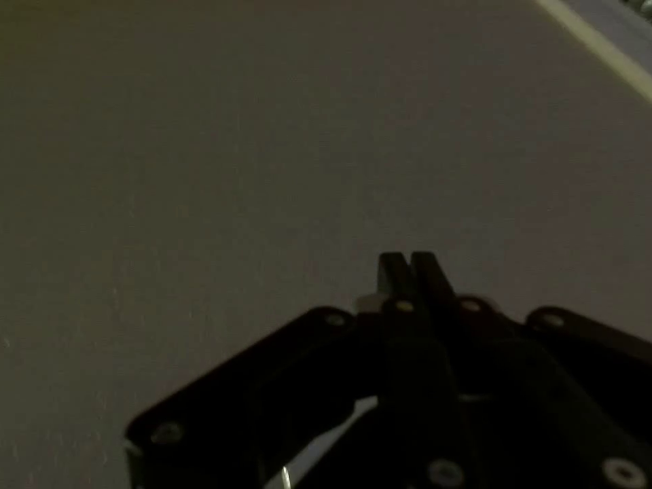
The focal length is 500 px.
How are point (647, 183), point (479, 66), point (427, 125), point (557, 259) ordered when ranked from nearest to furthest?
point (557, 259), point (647, 183), point (427, 125), point (479, 66)

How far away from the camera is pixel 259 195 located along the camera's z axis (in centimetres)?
37.2

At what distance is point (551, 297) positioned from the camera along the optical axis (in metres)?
0.300

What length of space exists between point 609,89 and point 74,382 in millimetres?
462

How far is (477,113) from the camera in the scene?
417 millimetres

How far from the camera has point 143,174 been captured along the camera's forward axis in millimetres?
400

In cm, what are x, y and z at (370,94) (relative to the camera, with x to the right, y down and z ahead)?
(4.0, -13.5, 44.6)

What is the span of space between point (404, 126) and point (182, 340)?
9.64 inches

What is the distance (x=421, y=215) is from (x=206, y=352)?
16.9cm

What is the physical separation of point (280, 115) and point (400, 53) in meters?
0.143

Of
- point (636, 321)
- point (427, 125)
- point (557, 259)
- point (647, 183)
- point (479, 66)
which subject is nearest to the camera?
point (636, 321)

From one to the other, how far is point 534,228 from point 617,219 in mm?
57

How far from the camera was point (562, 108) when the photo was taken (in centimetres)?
41.4

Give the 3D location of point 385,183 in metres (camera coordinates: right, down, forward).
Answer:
(0.044, -0.046, 0.370)

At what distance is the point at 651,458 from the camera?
0.072m

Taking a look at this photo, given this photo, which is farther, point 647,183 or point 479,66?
point 479,66

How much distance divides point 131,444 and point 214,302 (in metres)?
0.234

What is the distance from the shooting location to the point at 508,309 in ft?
0.968

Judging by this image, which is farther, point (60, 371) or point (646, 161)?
point (646, 161)

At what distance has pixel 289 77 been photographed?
0.475 metres

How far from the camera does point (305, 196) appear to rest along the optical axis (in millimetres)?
367

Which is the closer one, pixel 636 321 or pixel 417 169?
pixel 636 321

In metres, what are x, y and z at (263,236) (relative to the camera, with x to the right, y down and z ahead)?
(-0.044, -0.006, 0.345)
